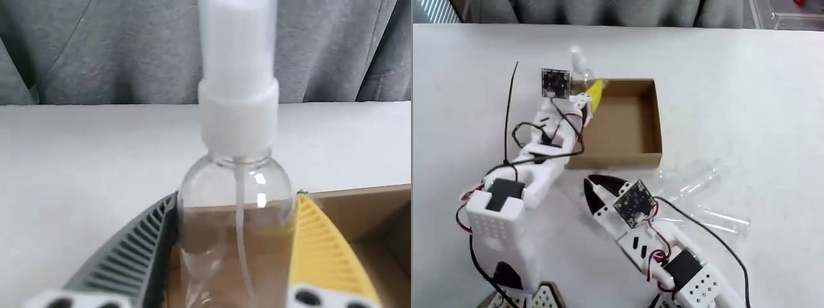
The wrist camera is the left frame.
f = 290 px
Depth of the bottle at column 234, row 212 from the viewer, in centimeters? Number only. 9.8
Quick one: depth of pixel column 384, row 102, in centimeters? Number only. 35.8
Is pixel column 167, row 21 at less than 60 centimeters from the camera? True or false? True
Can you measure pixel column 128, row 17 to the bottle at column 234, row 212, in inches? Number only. 9.7
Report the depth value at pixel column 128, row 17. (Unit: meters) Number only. 0.274
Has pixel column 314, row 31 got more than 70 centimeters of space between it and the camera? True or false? False
